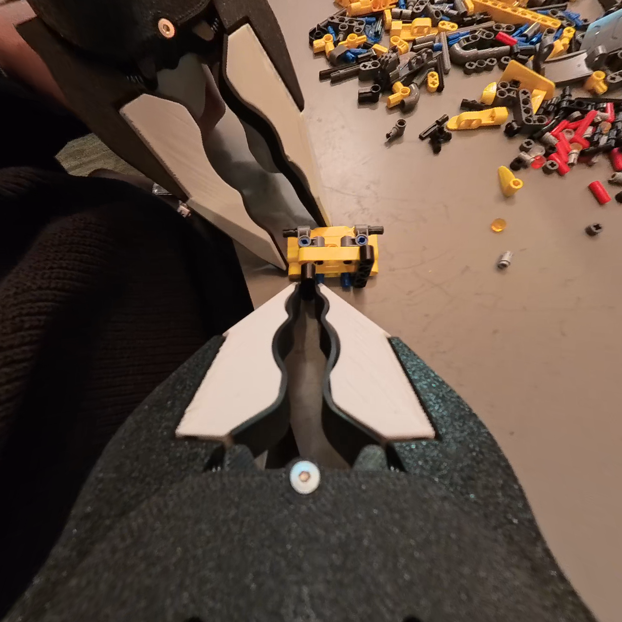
The spot at pixel (443, 448) is how far from the spot at pixel (266, 246)?
Options: 39.6 cm | 27.0 cm | 18.5 cm | 12.6 cm
12.6 cm
is the spot at pixel (266, 246) nearer to camera compared to the spot at pixel (286, 184)
Options: Yes | No
Yes
Tell me the distance from the viewpoint to the spot at pixel (443, 448).
Options: 6.1 cm | 24.9 cm | 12.3 cm | 50.2 cm
6.1 cm
Report the depth value at the spot at pixel (353, 233).
Options: 32.4 cm | 16.1 cm | 8.0 cm
16.1 cm
Estimate the camera's range to the spot at pixel (218, 100).
Options: 11.4 cm | 16.3 cm
16.3 cm
Figure out whether the spot at pixel (360, 17) or the spot at pixel (420, 254) is nearer the camera.
Options: the spot at pixel (360, 17) | the spot at pixel (420, 254)
the spot at pixel (420, 254)
